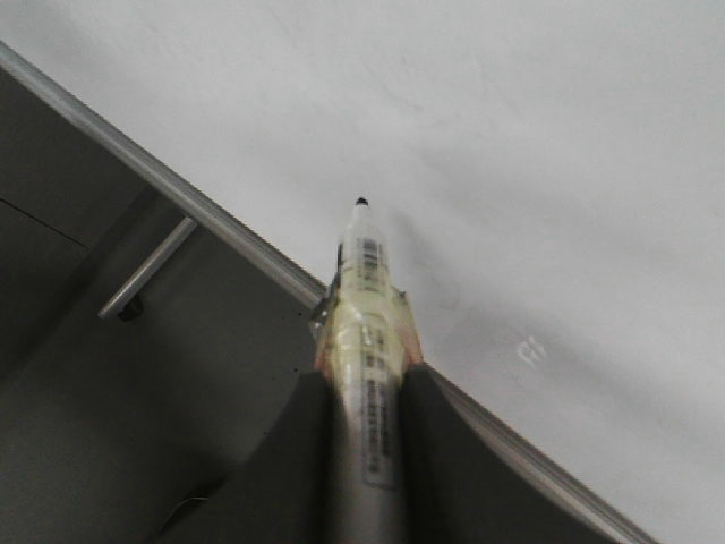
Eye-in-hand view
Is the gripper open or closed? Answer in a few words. Closed around a pen-like object
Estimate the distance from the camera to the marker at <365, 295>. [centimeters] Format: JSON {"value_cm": 13.0}
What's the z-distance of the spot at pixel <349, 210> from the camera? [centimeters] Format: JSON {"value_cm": 24.9}
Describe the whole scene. A white marker with a black tip points up from the bottom of the photo toward a large white surface with a metal edge that runs diagonally across the view. To the lower left is a dark grey floor, with a metal bar that has a small dark piece near its end.
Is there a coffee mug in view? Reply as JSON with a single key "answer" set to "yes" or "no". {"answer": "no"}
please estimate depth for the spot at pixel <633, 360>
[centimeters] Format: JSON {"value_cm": 19.7}
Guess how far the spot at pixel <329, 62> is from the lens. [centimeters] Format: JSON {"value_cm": 21.9}
